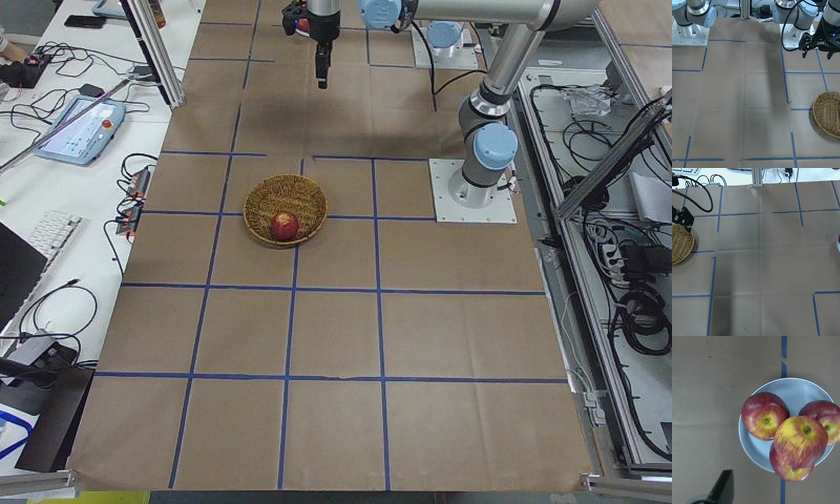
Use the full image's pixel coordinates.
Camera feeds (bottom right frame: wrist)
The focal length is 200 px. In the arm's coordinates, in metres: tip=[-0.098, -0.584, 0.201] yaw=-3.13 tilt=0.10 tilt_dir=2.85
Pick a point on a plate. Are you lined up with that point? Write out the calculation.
Plate: at (797, 389)
Spot straight below the gripper: (780, 439)
Gap right in the picture ≈ 0.044 m
Gap up in the picture ≈ 0.058 m
Picture right, in the arm's axes = (cos(yaw), sin(yaw)) = (cos(-3.13), sin(-3.13)) = (-1.000, -0.012)
Picture up, in the arm's axes = (-sin(yaw), cos(yaw)) = (0.012, -1.000)
Move = gap right × picture right + gap up × picture up = 0.044 × (-1.000, -0.012) + 0.058 × (0.012, -1.000) = (-0.043, -0.059) m
Target = tip + move = (-0.098, -0.584) + (-0.043, -0.059) = (-0.141, -0.643) m
Distance to move = √((-0.043)² + (-0.059)²) = 0.073 m
Lined up (within 0.02 m)? 0.073 ≥ 0.02, so no
